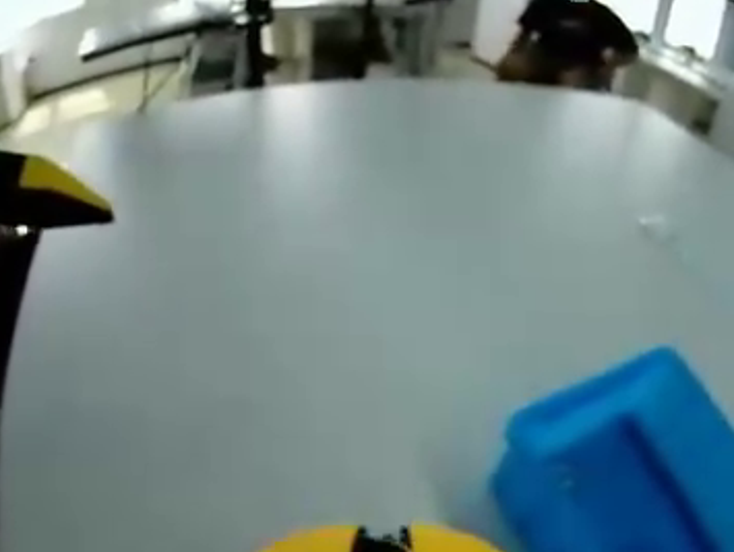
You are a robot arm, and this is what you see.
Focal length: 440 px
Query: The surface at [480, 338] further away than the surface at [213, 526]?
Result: yep
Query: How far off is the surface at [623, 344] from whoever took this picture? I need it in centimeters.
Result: 27.5cm
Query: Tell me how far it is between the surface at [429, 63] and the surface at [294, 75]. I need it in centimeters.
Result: 83.9cm
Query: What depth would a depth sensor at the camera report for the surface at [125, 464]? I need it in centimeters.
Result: 18.8cm
